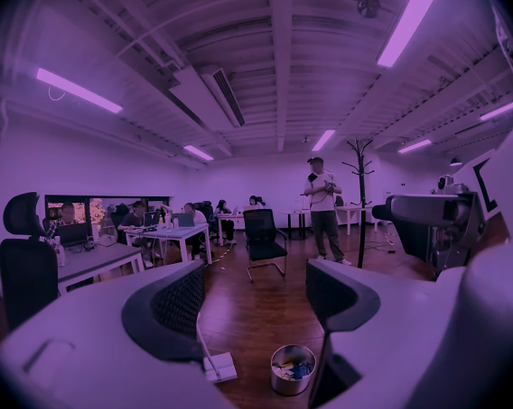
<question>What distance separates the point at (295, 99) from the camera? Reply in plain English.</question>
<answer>I'd estimate 205 centimetres.</answer>
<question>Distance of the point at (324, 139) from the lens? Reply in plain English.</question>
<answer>The camera is 264 centimetres from the point at (324, 139).</answer>
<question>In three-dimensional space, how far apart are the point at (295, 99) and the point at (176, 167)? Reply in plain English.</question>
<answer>About 403 centimetres, straight-line.</answer>
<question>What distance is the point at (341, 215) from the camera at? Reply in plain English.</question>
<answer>The camera is 414 centimetres from the point at (341, 215).</answer>
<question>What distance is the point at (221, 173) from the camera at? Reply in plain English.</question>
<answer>It's about 452 centimetres away.</answer>
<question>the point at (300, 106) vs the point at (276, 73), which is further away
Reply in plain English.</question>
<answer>Probably the point at (300, 106).</answer>
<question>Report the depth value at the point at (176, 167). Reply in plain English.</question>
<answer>Roughly 409 centimetres from the viewpoint.</answer>
